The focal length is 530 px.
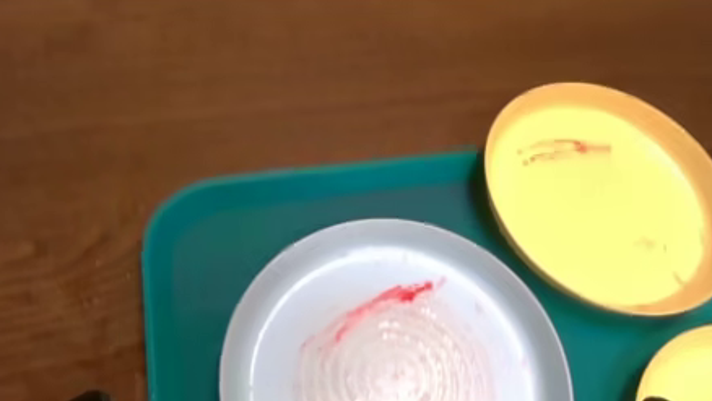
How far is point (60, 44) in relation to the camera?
413mm

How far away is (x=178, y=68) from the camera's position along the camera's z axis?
1.358 feet

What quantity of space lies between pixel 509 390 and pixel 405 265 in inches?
3.69

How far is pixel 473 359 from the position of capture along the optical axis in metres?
0.296

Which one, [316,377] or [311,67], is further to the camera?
[311,67]

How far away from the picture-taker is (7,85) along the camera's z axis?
0.382 metres

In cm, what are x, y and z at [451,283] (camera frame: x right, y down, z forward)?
(5.9, 5.1, 32.1)

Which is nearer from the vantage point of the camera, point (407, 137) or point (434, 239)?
point (434, 239)

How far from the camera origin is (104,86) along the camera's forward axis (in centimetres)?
39.3

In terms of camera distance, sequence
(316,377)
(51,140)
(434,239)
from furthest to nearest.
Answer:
(51,140)
(434,239)
(316,377)

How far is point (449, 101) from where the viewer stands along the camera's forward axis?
431 mm

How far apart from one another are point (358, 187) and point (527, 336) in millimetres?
145

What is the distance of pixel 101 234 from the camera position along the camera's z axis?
0.320 m

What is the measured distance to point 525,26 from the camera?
1.670ft

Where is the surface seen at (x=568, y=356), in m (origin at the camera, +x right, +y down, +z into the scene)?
(0.128, 0.094, 0.307)

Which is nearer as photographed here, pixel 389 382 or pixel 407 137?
pixel 389 382

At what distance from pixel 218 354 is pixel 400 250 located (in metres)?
0.122

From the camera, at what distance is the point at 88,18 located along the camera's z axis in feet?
1.425

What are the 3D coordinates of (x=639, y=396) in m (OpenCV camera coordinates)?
(0.155, 0.107, 0.275)

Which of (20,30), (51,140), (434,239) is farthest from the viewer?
(20,30)

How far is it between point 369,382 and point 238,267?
10.3 cm

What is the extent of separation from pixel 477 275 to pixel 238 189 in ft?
0.519

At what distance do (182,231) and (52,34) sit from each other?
21.5cm
